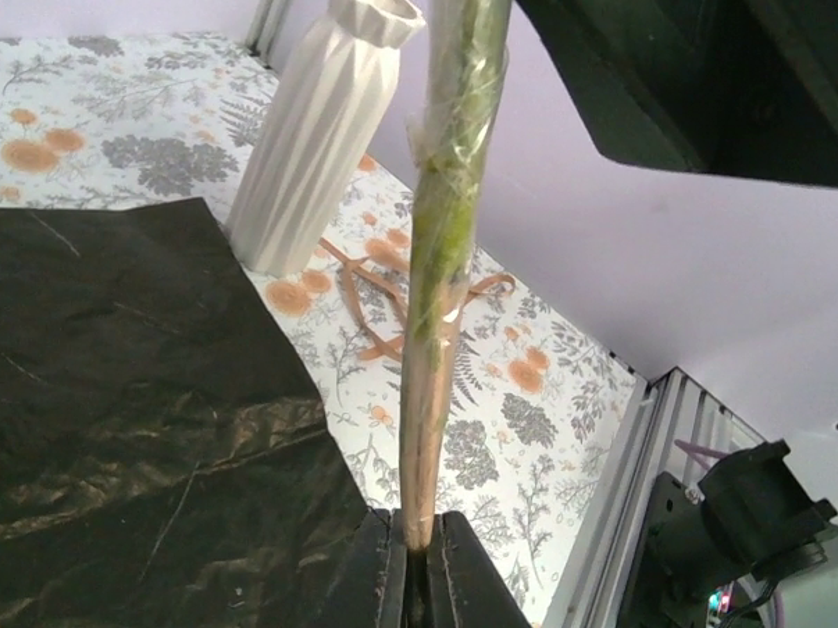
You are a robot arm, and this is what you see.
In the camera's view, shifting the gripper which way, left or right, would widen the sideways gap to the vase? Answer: right
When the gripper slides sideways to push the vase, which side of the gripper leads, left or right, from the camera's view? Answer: left
